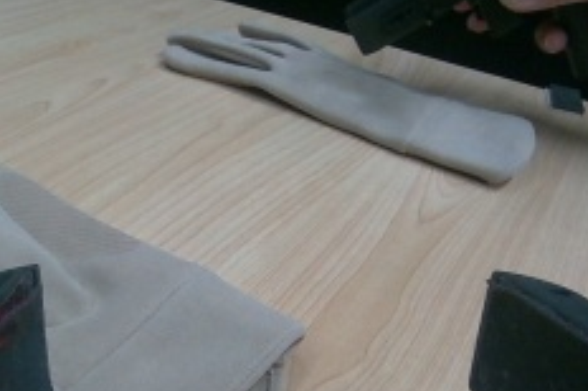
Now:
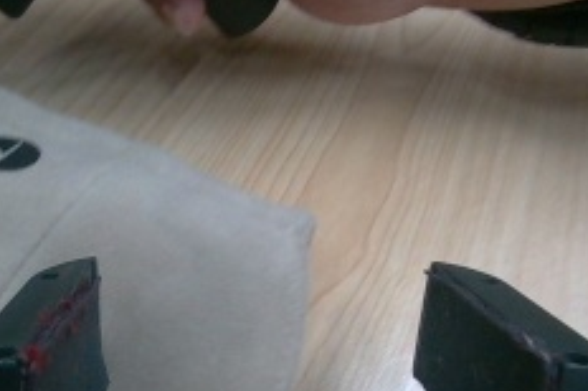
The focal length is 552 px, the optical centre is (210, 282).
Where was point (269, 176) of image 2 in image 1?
[300, 295]
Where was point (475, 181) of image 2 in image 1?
[461, 319]
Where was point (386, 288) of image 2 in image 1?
[377, 383]
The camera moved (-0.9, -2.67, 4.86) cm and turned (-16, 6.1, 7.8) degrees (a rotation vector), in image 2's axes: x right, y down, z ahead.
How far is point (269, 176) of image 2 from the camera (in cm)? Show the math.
Match in image 1: (300, 295)
Lens distortion: small
Without the rotation = (300, 295) rotated by (16, -6.1, -7.8) degrees = (233, 130)
Disparity in y = 130 - 176 = -46 px
Pixels from centre = 130 - 282 = -152 px
Depth = (focal length * move down - pixels from centre * move ahead) / disparity = (552 * (-2.67) - (-152) * 4.86) / (-46) = (-1473.84 - (-738.72)) / (-46) = -735.12 / (-46) = 16.0 cm
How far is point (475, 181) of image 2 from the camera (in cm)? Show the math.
Match in image 1: (461, 319)
Lens distortion: small
Without the rotation = (461, 319) rotated by (16, -6.1, -7.8) degrees = (391, 135)
Disparity in x = 391 - 475 = -84 px
Pixels from centre = 391 - 210 = 181 px
Depth = (focal length * move right - pixels from centre * move ahead) / disparity = (552 * (-0.9) - 181 * 4.86) / (-84) = (-496.8 - 879.66) / (-84) = -1376.46 / (-84) = 16.4 cm
